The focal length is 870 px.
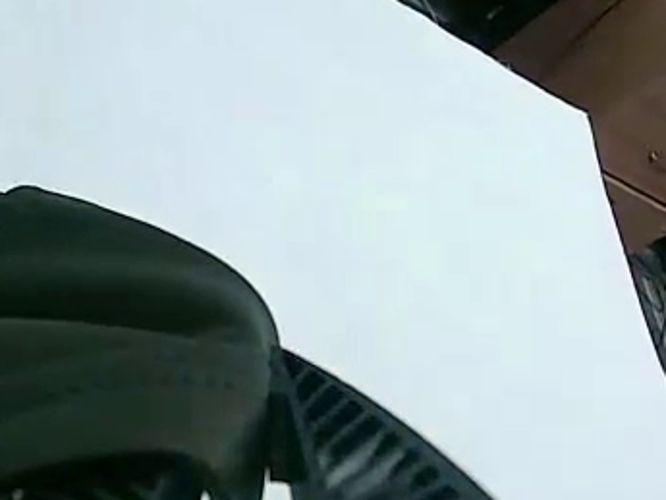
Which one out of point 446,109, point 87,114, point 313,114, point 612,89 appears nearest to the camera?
point 87,114

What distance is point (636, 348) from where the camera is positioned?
0.473 meters

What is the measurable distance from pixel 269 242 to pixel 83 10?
11.2 cm

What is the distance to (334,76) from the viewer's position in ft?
1.356

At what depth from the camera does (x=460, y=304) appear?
0.390 meters

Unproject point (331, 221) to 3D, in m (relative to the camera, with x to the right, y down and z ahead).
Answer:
(-0.001, -0.012, 0.360)

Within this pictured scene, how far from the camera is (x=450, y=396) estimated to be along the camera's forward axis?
355 millimetres

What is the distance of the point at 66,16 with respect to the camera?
31.8cm

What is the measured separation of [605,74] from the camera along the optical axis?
1.902 metres

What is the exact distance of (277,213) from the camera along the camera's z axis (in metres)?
0.341

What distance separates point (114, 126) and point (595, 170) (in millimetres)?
343

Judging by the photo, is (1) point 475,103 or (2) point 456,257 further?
(1) point 475,103

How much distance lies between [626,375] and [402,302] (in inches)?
6.14

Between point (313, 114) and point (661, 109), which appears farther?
point (661, 109)

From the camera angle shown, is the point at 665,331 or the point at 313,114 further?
the point at 665,331

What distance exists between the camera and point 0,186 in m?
0.266

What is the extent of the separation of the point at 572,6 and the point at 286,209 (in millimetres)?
1873

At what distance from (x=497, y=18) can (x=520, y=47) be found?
29.3 cm

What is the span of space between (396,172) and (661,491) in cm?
19.6

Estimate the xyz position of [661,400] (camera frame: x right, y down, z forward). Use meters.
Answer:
(0.171, 0.078, 0.463)

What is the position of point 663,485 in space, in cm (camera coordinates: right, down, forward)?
(15.7, 11.2, 42.4)

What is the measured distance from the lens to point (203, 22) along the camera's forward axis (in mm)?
369

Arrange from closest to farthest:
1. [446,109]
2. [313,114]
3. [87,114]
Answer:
1. [87,114]
2. [313,114]
3. [446,109]
